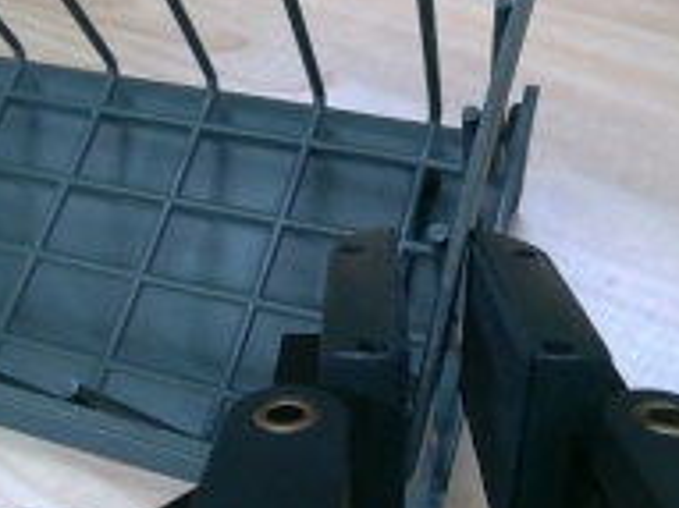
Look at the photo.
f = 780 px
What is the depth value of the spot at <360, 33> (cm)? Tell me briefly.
It's about 24.3 centimetres away.
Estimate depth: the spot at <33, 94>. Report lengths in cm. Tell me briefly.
Somewhere near 21.1 centimetres.
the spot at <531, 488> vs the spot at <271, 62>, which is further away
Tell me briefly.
The spot at <271, 62> sits farther back.
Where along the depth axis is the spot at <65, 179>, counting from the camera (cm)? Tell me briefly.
20.2 centimetres, roughly.
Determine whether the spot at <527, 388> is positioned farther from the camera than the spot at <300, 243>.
no
